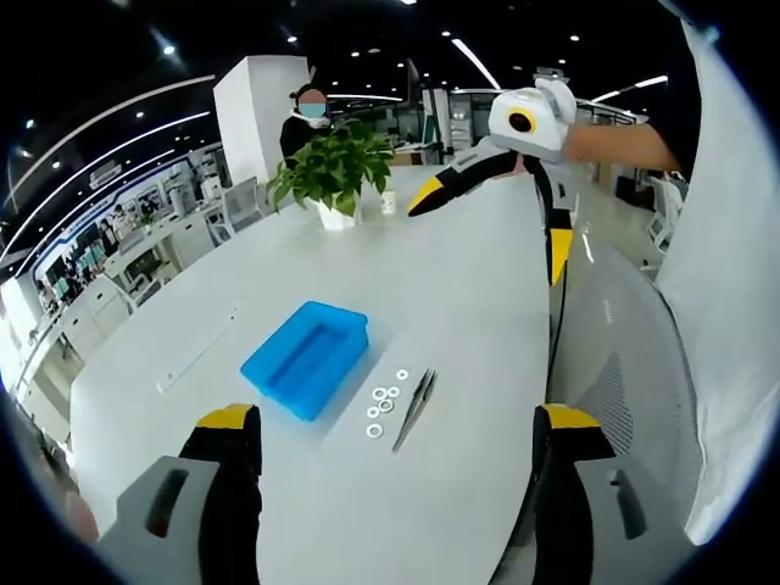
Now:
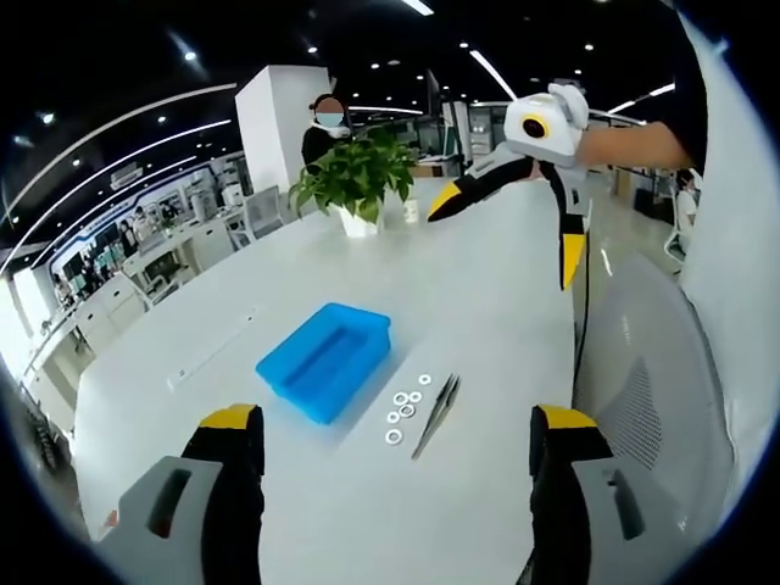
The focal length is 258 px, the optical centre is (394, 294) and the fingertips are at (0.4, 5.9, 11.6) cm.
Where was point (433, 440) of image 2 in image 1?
[412, 433]
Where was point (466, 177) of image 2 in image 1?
[448, 170]
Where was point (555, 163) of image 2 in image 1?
[540, 158]
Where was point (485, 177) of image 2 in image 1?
[468, 171]
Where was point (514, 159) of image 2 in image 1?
[498, 153]
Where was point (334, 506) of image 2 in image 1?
[323, 498]
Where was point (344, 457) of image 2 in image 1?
[329, 452]
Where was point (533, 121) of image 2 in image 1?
[519, 115]
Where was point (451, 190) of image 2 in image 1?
[433, 184]
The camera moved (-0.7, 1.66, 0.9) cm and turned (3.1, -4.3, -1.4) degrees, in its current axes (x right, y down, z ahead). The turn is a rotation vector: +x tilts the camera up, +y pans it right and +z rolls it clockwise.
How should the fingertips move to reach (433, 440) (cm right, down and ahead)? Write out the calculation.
Match in image 1: (412, 433)
Lens distortion: too large to triangulate
Depth by eye ≈ 24.3 cm
Right of the camera ≈ 4.1 cm
Down from the camera ≈ 15.7 cm
From the fingertips = (right, down, depth) - fingertips = (4.1, 15.7, 24.3) - (0.4, 5.9, 11.6) = (3.7, 9.8, 12.7) cm
Between the fingers? no
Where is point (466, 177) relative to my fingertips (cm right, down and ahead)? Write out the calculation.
Match in image 1: (448, 170)
Lens distortion: too large to triangulate
Depth by eye ≈ 24.9 cm
Right of the camera ≈ 7.6 cm
Down from the camera ≈ -12.5 cm
From the fingertips = (right, down, depth) - fingertips = (7.6, -12.5, 24.9) - (0.4, 5.9, 11.6) = (7.2, -18.4, 13.3) cm
Between the fingers? no
